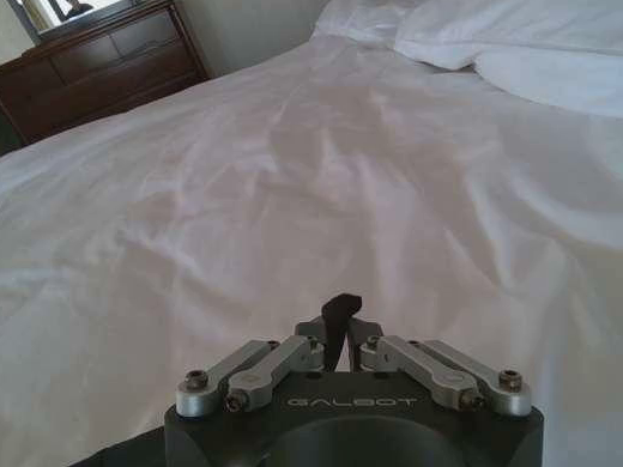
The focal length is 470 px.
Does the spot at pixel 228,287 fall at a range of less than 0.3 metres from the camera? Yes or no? No.
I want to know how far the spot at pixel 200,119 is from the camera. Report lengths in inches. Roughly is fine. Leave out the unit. 36
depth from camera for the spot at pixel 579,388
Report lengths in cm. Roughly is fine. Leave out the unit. 22
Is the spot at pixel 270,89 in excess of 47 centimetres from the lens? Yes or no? Yes.
